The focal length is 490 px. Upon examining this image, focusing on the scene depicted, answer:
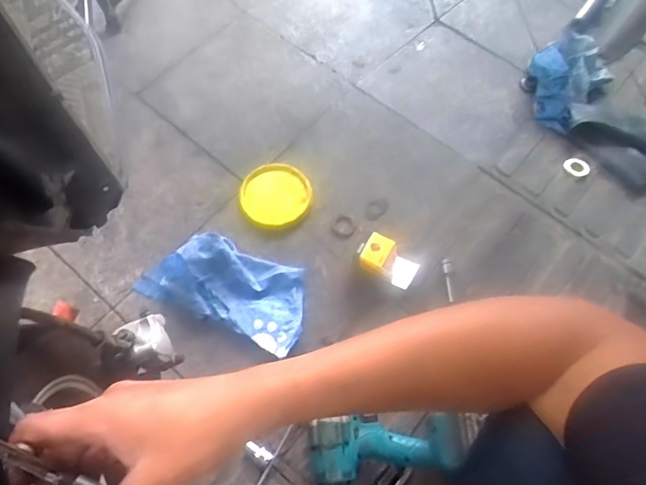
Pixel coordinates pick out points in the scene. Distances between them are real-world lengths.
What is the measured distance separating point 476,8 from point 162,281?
0.908 m

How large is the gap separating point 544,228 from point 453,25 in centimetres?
48.7

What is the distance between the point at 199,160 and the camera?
2.867 ft

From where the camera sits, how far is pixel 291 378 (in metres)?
0.311

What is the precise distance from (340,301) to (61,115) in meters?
0.526

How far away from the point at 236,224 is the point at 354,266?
0.217 m

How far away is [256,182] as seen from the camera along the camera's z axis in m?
0.854

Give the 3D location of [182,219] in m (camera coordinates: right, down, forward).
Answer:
(-0.238, -0.038, 0.831)

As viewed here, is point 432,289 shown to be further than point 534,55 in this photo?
No

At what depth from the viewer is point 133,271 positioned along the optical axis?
79.1 cm

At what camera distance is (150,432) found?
0.282m

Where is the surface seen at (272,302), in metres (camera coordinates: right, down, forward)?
(-0.079, 0.093, 0.762)

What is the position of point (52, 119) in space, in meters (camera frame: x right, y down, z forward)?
(-0.176, -0.080, 0.319)

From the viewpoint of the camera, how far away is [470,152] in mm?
878

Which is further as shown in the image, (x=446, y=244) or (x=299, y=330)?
(x=446, y=244)

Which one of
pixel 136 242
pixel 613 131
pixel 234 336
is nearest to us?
pixel 234 336

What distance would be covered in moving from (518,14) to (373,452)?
989mm

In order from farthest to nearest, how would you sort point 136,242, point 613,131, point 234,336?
point 613,131
point 136,242
point 234,336

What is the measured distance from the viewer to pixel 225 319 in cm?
73.3

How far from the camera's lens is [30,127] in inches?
12.41

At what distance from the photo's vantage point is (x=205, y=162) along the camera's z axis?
2.858 feet

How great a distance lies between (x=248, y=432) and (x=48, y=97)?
237 millimetres
